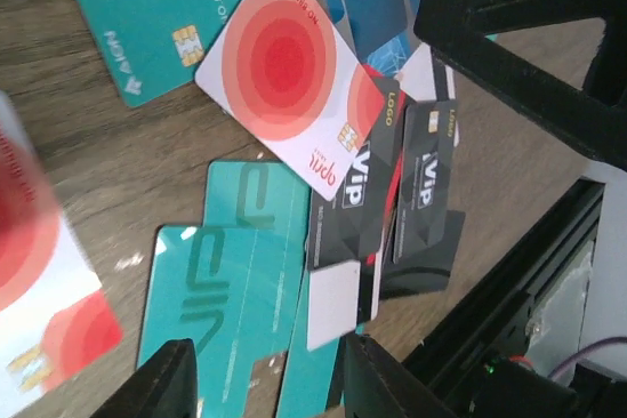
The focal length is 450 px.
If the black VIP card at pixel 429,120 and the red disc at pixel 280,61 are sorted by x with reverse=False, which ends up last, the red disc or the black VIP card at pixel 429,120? The black VIP card.
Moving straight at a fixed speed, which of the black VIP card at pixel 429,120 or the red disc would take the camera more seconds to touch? The black VIP card.
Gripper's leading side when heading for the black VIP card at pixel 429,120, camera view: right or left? Right.
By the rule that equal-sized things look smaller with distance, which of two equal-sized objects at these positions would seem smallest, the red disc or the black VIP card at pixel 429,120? The black VIP card.
